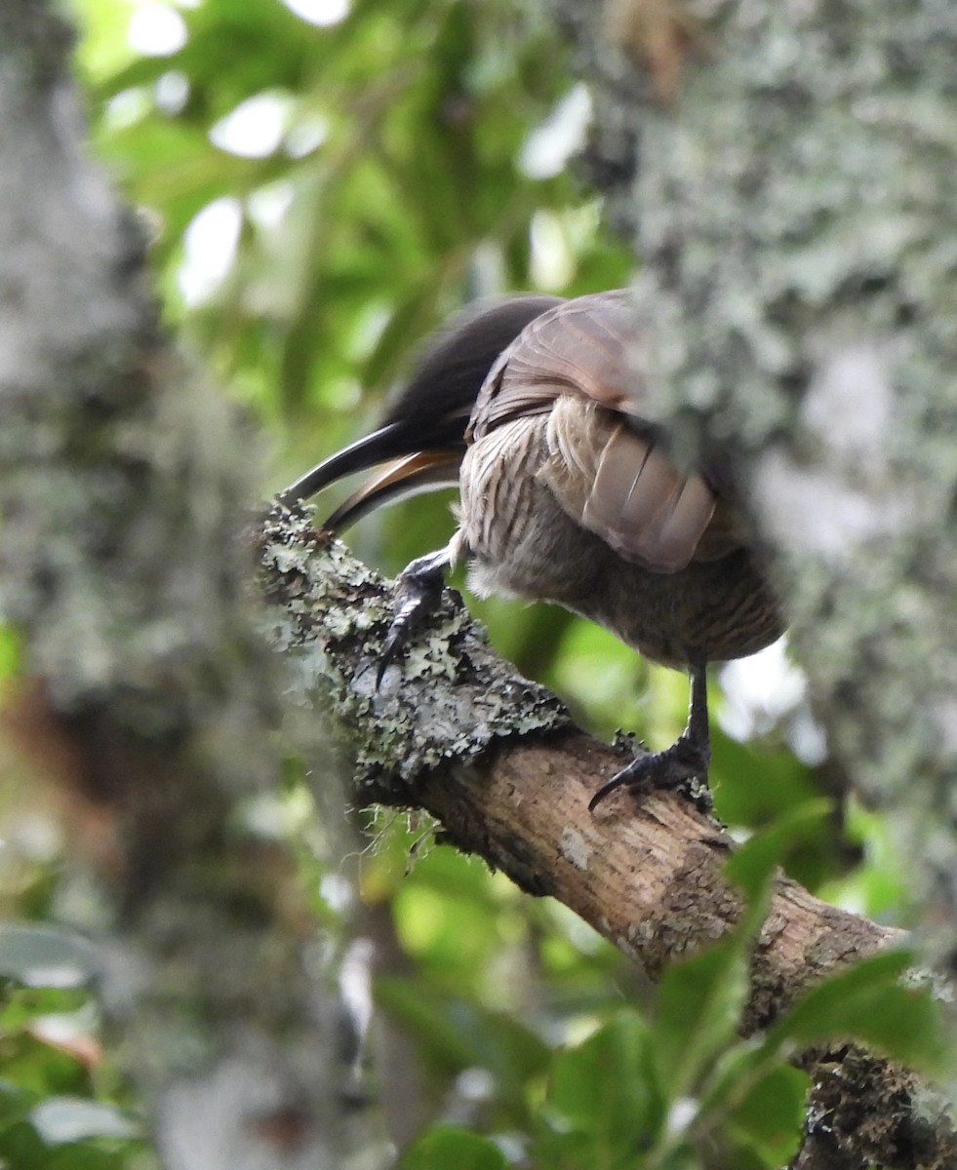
Does the brown bird @ <568, 496> have a width larger than 5 cm?
A) No
B) Yes
B)
What depth does the camera see the brown bird @ <568, 496> at?
A) 216.4 cm
B) 57.7 cm
C) 111.8 cm
B)
